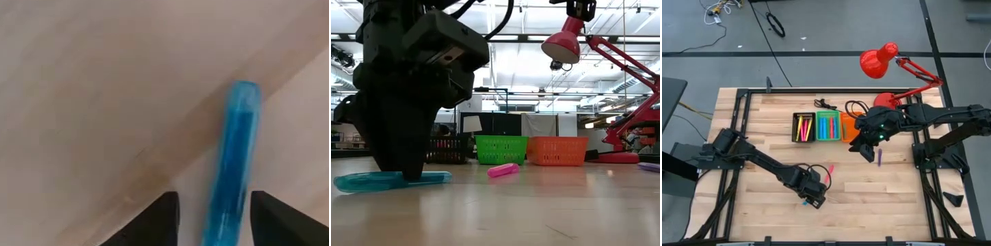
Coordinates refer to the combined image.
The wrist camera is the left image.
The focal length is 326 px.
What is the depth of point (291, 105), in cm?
10.4
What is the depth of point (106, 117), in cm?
9.1
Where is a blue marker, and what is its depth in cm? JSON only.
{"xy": [226, 194], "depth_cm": 10.2}
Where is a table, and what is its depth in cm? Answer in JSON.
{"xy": [13, 88], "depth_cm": 8.3}
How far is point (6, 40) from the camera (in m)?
0.08
